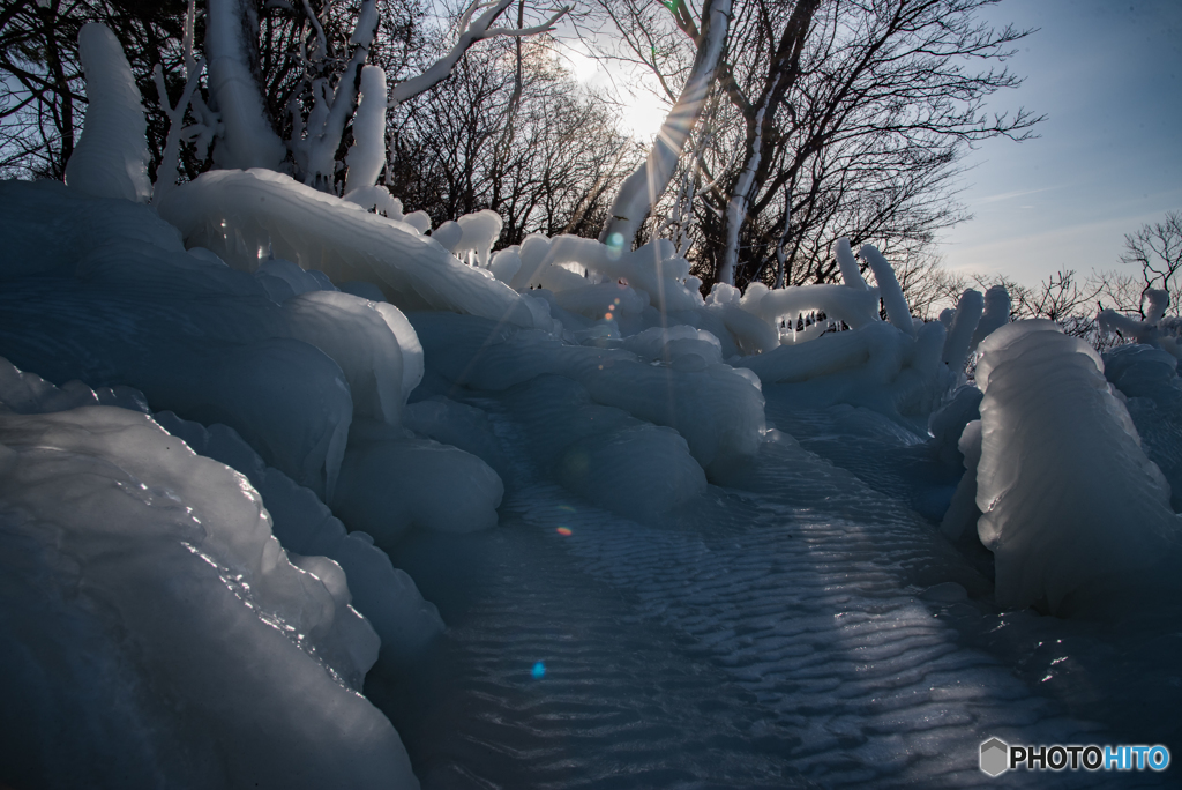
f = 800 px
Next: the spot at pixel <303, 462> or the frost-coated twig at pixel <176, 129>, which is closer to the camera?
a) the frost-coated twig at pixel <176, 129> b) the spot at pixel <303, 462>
b

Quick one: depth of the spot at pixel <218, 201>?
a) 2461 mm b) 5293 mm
a

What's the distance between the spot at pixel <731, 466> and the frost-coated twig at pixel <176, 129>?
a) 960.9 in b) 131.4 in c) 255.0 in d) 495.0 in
b

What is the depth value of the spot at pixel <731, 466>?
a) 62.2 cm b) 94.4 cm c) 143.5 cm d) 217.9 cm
d

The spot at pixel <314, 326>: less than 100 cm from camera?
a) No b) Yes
a

